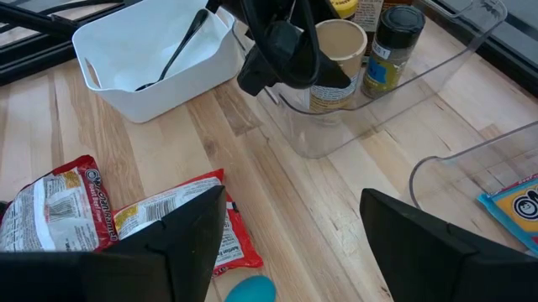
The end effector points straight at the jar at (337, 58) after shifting 5 centimetres right and 5 centimetres up.
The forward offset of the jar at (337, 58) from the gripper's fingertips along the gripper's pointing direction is 17 centimetres.
